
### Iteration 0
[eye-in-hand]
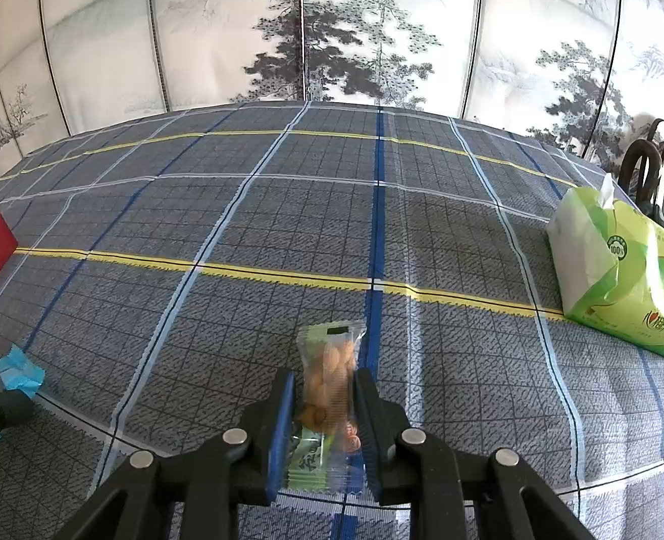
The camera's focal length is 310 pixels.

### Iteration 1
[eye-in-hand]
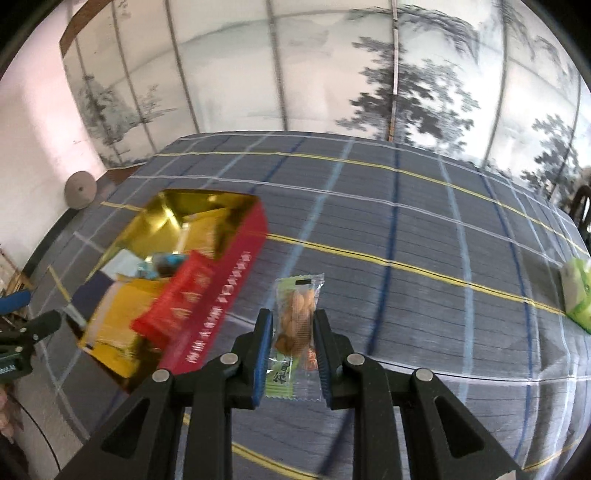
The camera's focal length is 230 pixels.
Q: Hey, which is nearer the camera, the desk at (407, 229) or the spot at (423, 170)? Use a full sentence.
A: Depth-wise, of the desk at (407, 229) and the spot at (423, 170), the nearer is the desk at (407, 229).
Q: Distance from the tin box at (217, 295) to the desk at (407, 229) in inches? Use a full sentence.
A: The distance separating the desk at (407, 229) and the tin box at (217, 295) is roughly 9.3 inches.
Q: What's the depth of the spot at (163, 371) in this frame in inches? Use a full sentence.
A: The z-distance from the camera to the spot at (163, 371) is 2.6 inches.
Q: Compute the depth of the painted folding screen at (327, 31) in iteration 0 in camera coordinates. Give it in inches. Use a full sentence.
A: In camera coordinates, the painted folding screen at (327, 31) in iteration 0 has a depth of 26.5 inches.
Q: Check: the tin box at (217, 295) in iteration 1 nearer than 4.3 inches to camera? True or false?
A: false
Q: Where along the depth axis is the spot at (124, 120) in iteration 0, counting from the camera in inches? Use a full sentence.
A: The spot at (124, 120) in iteration 0 is at a depth of 34.5 inches.
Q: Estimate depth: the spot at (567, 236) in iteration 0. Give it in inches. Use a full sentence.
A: The distance between the lens and the spot at (567, 236) in iteration 0 is 6.7 inches.
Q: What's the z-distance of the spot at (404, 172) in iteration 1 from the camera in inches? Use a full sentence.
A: Relative to the camera, the spot at (404, 172) in iteration 1 sits at a depth of 13.9 inches.
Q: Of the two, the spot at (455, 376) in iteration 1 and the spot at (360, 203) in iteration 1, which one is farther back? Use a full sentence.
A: Between the spot at (455, 376) in iteration 1 and the spot at (360, 203) in iteration 1, the one lying at greater depth is the spot at (360, 203) in iteration 1.
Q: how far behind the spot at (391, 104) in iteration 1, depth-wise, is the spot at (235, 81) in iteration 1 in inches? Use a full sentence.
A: From the viewpoint, the spot at (235, 81) in iteration 1 is farther than the spot at (391, 104) in iteration 1 by approximately 5.0 inches.
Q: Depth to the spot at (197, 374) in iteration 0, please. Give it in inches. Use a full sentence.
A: From the lens, the spot at (197, 374) in iteration 0 is about 5.0 inches away.
